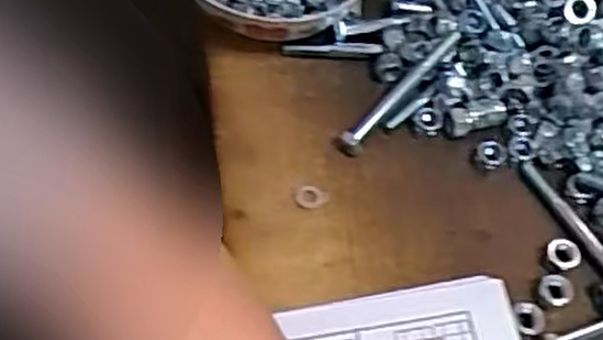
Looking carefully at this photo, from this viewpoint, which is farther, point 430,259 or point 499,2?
point 499,2

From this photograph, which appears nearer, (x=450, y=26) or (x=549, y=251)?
(x=549, y=251)

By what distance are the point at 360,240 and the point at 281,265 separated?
0.048m

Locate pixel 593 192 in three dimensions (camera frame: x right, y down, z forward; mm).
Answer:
(177, 13, 468)

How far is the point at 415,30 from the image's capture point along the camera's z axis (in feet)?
1.682

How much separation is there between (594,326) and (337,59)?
233 mm

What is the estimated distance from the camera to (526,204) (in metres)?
0.473

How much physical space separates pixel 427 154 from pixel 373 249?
0.258ft

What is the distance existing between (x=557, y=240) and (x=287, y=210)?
0.160m

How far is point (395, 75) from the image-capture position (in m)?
0.516

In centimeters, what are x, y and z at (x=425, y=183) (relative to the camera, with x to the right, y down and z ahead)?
(7.6, 0.8, 48.2)

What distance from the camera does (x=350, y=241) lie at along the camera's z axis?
45.4 cm

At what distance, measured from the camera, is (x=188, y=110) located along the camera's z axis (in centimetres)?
112.1

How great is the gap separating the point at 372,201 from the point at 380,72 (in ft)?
0.311

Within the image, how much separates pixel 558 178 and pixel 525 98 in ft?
0.182

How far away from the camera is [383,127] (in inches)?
19.57

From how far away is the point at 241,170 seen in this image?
0.479 metres

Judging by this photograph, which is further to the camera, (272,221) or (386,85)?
(386,85)

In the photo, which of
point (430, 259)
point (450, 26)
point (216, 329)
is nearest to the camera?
point (216, 329)

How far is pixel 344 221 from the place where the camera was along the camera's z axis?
462mm

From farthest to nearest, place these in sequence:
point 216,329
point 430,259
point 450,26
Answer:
point 450,26 > point 430,259 > point 216,329

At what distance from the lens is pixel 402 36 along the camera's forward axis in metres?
0.513

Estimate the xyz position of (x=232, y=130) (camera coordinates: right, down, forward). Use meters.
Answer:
(-0.041, -0.024, 0.487)
